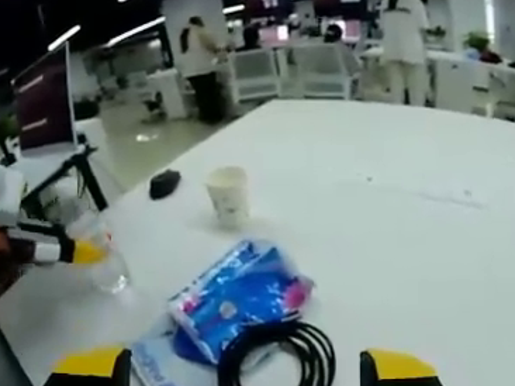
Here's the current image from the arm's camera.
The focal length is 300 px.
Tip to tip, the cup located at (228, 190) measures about 4.0 in.
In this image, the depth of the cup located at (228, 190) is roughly 17.3 in.
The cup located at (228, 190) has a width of 2.1 in.
